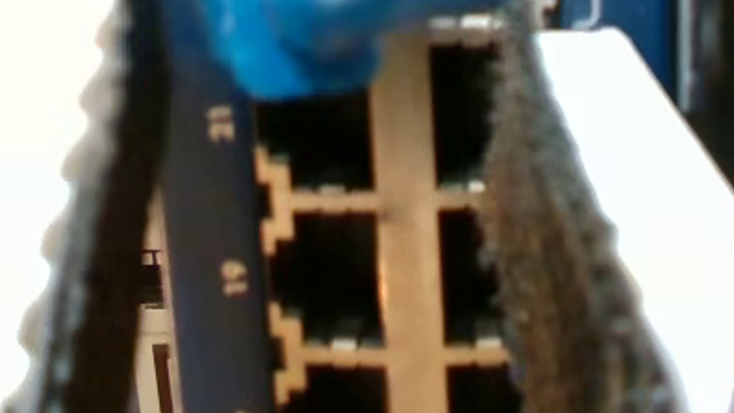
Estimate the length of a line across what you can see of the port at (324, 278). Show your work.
Actual size ≈ 1.1 cm
Opposite edges: (321, 216), (329, 345)
Size in the image = √((329 - 321)² + (345 - 216)²) = 129 px
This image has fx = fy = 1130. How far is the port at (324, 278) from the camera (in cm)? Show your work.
Distance from the camera = focal length × actual size / size in the image = 1130 × 1.1 / 129 = 9.6 cm
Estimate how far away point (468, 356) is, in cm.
9.5
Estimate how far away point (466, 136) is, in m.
0.094
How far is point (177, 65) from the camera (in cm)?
9.5
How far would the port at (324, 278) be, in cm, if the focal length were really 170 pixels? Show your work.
Distance from the camera = focal length × actual size / size in the image = 170 × 1.1 / 129 = 1.4 cm
